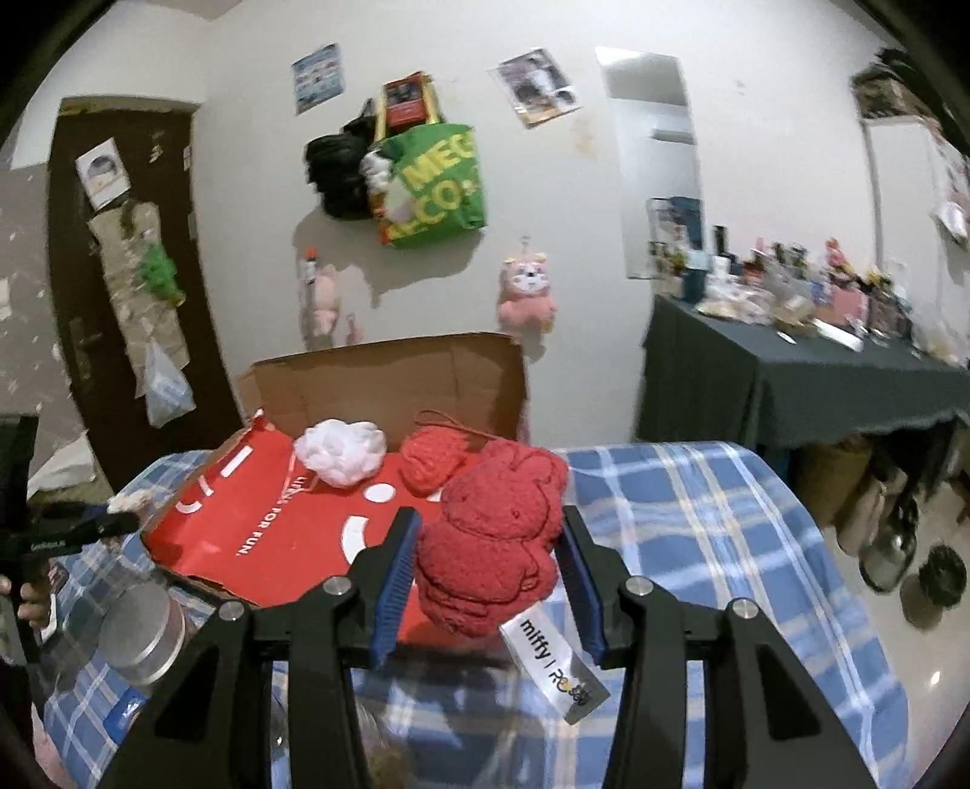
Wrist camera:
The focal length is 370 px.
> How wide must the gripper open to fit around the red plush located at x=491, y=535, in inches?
It's about 1.6 inches across.
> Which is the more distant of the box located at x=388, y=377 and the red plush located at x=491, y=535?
The box sits farther back.
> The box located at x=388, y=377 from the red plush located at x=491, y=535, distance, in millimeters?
roughly 329 millimeters
